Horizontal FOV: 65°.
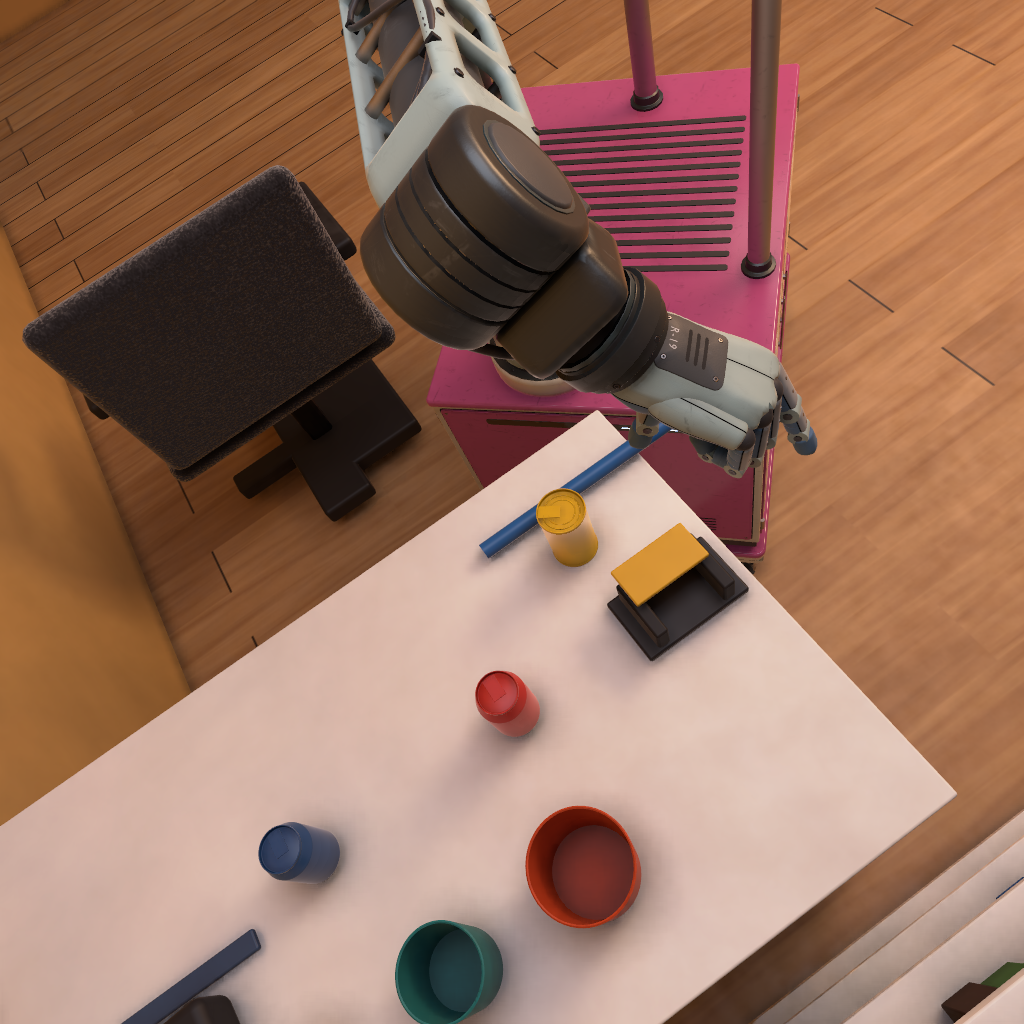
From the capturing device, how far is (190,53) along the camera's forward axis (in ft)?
10.390

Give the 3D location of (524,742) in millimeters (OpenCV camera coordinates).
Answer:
(13, 240, 834)

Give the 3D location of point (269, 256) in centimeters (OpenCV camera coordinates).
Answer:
(-39.0, -41.1, 129.0)

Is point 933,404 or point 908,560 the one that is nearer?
point 908,560

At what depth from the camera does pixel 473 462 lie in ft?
4.650

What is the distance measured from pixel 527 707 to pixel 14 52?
4.179 metres

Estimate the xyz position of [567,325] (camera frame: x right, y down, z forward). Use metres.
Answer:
(0.026, -0.087, 0.376)

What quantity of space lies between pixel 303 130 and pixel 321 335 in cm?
166.2

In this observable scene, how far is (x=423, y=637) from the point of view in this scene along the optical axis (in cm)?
91.6

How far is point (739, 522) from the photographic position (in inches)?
55.59

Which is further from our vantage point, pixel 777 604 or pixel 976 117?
pixel 976 117

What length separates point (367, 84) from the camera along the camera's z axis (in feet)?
1.484

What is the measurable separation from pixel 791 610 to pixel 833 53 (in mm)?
1695

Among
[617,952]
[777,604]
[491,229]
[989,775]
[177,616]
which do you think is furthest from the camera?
[177,616]

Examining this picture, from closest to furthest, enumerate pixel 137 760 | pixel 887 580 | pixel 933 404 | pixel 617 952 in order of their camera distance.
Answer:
pixel 617 952 → pixel 137 760 → pixel 887 580 → pixel 933 404

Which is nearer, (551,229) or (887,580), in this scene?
(551,229)

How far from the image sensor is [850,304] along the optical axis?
1888 mm

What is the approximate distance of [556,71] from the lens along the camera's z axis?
255.6 cm

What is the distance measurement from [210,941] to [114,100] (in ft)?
10.975

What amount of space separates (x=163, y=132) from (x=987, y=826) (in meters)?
3.261

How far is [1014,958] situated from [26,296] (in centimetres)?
302.3

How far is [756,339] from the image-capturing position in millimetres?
1166

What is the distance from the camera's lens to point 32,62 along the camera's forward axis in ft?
11.349
